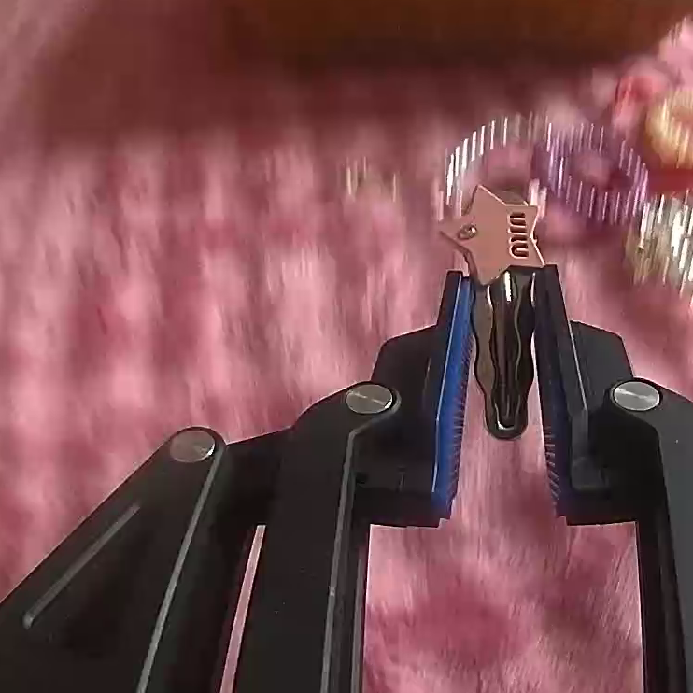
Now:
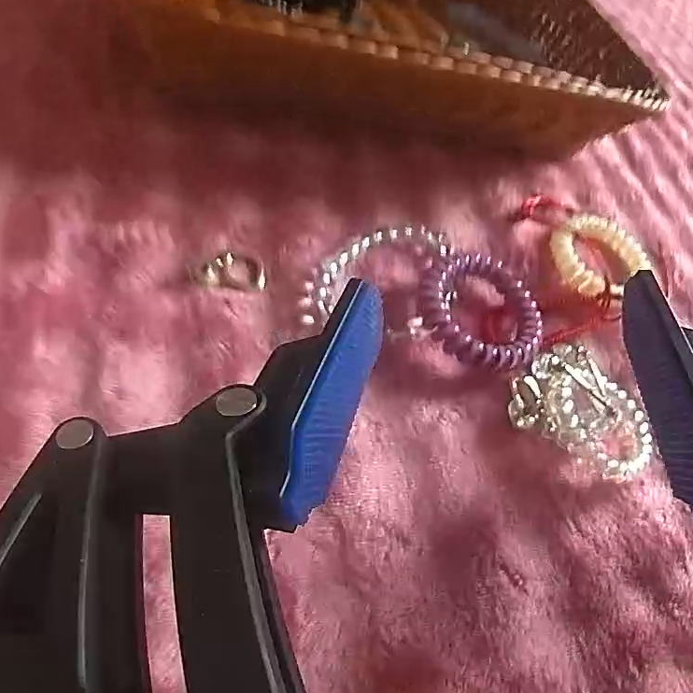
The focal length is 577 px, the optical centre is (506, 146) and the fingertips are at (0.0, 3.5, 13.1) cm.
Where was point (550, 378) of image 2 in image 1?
[657, 236]
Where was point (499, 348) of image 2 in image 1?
[609, 214]
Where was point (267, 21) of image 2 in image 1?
out of view
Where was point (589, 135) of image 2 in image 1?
[669, 27]
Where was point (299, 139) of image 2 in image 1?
[407, 73]
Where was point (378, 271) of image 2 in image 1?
[494, 164]
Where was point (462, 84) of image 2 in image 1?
[545, 3]
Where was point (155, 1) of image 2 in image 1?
out of view
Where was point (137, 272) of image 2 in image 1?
[284, 194]
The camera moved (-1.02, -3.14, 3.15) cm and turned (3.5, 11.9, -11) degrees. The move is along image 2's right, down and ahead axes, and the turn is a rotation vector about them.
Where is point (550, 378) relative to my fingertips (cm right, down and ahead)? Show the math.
Match in image 1: (657, 236)
Lens distortion: too large to triangulate
Depth ≈ 20.4 cm
Right of the camera ≈ 1.7 cm
Down from the camera ≈ 8.7 cm
Offset = (right, down, depth) - fingertips = (1.7, 8.7, 20.4) - (0.0, 3.5, 13.1) = (1.7, 5.2, 7.3) cm
Is that point where the fingertips would close? no
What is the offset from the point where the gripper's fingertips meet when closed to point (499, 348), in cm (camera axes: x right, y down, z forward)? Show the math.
Match in image 1: (609, 214)
Lens distortion: too large to triangulate
Depth ≈ 19.2 cm
Right of the camera ≈ -0.2 cm
Down from the camera ≈ 7.0 cm
Offset = (right, down, depth) - fingertips = (-0.2, 7.0, 19.2) - (0.0, 3.5, 13.1) = (-0.2, 3.5, 6.1) cm
Is that point where the fingertips would close? no
